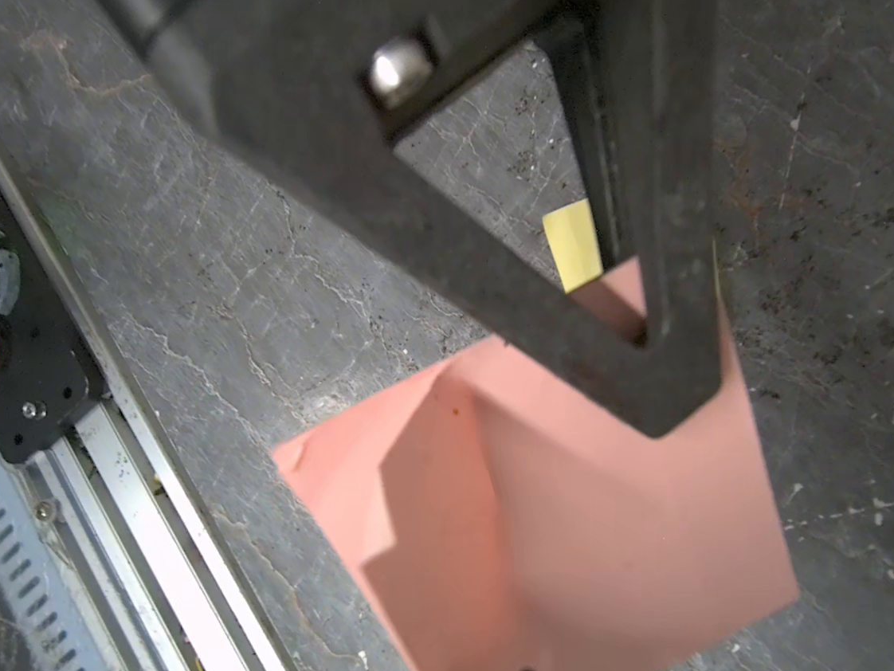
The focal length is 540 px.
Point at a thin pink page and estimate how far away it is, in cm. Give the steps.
Position in the image: (564, 524)
Endpoints: (473, 345), (672, 665)
Apparent span = √((672 - 473)² + (665 - 345)²) = 377 px
True span ≈ 7.1 cm
Distance from the camera = focal length · true span / apparent span = 540 · 7.1 / 377 = 10.2 cm
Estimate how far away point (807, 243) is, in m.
0.233
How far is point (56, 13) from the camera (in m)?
0.326
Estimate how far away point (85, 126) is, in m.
0.317
